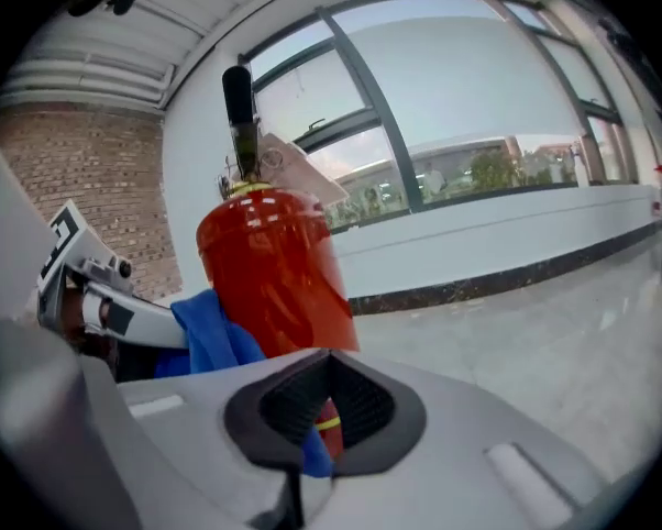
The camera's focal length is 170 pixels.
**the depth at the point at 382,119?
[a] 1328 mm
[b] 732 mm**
[b] 732 mm

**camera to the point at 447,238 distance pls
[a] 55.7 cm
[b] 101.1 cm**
[a] 55.7 cm

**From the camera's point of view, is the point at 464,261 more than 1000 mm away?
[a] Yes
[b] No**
[b] No

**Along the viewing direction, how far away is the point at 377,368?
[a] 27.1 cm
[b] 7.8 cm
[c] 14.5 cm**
[b] 7.8 cm

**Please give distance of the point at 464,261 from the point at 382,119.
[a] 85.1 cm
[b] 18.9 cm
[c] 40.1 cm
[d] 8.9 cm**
[a] 85.1 cm

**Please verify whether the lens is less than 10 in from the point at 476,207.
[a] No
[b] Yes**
[a] No

